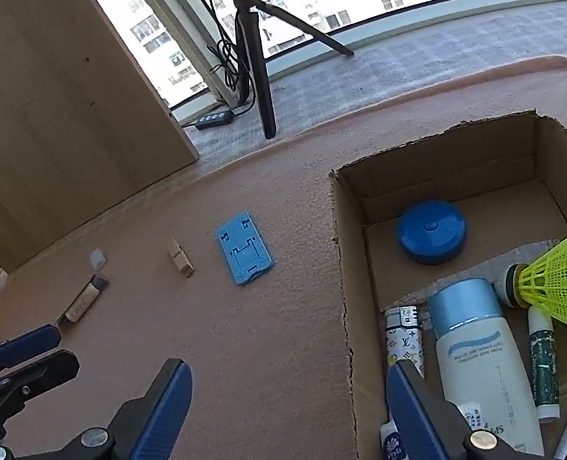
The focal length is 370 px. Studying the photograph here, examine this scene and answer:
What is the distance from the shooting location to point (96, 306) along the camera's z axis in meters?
0.40

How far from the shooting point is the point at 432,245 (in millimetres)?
230

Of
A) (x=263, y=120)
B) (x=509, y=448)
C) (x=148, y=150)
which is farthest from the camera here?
(x=148, y=150)

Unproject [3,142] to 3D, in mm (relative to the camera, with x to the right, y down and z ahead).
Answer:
(-445, -153, 452)

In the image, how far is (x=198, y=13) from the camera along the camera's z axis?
44.3 centimetres

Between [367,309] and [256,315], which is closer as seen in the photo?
[367,309]

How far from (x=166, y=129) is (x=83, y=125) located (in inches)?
4.92

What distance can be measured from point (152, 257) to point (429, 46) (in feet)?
1.47

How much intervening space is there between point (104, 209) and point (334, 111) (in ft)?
1.24

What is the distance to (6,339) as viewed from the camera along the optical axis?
0.49m

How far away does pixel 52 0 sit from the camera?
1.084 feet

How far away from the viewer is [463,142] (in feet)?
0.75

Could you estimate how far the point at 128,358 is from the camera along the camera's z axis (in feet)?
1.06

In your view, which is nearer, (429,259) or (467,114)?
(429,259)

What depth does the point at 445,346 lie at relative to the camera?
179 mm

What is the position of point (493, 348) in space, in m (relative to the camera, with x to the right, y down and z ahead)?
(0.109, 0.059, 0.161)

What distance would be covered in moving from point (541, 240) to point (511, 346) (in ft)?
0.30

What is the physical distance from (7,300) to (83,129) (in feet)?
1.31

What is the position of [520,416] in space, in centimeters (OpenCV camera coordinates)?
(11.5, 8.6, 13.3)

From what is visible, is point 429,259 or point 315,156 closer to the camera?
point 429,259

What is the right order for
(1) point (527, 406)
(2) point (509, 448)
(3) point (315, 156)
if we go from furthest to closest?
(3) point (315, 156)
(1) point (527, 406)
(2) point (509, 448)

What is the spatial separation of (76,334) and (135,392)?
6.00 inches

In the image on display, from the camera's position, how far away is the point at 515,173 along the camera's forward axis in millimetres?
237
